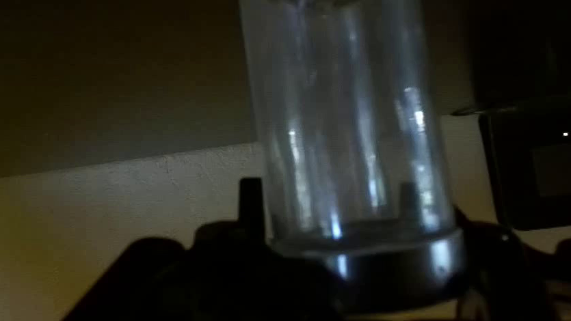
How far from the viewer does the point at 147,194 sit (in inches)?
21.65

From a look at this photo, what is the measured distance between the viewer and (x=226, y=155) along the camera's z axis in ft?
1.77

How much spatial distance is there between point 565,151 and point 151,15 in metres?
0.41

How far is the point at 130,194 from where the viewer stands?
55.2 cm

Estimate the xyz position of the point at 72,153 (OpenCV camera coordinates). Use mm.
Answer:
(-200, -7, 456)

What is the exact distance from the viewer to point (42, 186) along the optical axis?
0.56 meters

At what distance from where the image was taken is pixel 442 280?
0.10 meters

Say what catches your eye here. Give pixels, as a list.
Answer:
- clear glass spice shaker (341,102)

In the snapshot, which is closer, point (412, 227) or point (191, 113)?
point (412, 227)

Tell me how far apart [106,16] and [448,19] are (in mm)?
141

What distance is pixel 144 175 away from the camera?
0.55m

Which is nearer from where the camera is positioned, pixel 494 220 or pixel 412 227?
pixel 412 227

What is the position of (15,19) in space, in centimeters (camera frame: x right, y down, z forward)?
(-8.8, -4.6, 15.7)

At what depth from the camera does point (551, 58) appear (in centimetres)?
32.5

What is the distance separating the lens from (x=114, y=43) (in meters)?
0.19

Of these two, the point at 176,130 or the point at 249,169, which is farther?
the point at 249,169

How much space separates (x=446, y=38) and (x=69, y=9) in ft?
0.57

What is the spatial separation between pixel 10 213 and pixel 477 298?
59.0cm
